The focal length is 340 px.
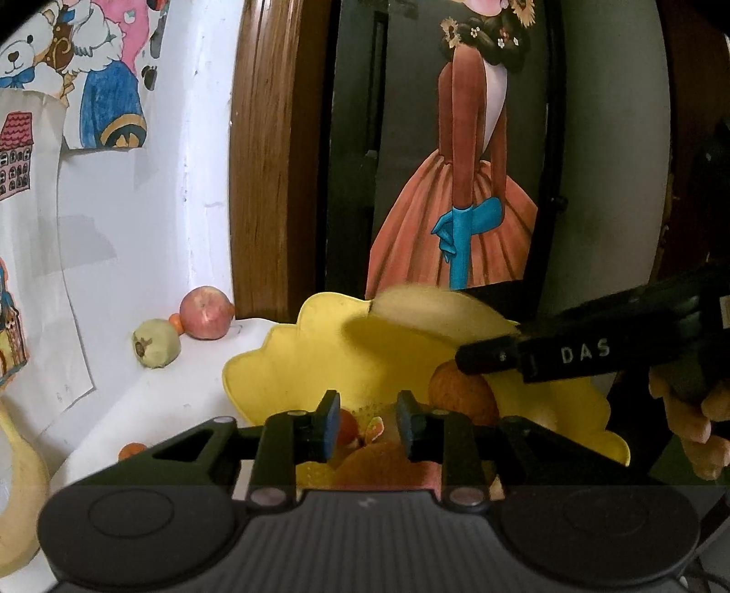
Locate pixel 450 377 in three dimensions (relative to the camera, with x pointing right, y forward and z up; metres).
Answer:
(0.054, 0.216, -0.041)

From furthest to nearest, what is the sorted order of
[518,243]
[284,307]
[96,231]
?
[518,243]
[284,307]
[96,231]

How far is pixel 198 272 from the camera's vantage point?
41.8 cm

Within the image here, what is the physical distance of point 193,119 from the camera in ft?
1.094

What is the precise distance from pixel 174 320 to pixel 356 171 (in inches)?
16.63

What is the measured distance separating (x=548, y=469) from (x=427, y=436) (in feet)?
0.157

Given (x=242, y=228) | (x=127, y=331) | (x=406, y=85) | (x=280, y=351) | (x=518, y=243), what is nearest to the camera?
(x=280, y=351)

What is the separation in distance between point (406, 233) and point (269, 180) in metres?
0.396

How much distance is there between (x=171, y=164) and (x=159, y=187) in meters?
0.038

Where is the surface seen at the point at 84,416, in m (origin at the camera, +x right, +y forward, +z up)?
(-0.251, 0.212, -0.089)

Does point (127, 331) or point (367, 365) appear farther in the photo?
point (127, 331)

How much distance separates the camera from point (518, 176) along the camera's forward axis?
2.698ft

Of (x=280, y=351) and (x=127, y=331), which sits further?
(x=127, y=331)

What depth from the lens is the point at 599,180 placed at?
3.108 feet

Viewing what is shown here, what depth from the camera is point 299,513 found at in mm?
53

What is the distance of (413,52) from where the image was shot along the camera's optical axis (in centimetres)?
53.8

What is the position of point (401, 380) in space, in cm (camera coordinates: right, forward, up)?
(2.6, 25.8, -5.0)

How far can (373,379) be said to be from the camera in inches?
10.11

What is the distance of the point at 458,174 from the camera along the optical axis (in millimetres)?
717

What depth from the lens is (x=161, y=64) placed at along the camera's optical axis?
9.65 inches

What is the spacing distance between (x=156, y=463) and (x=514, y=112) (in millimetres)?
990

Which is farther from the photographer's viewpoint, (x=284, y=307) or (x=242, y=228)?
(x=284, y=307)

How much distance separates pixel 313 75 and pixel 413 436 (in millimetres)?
519
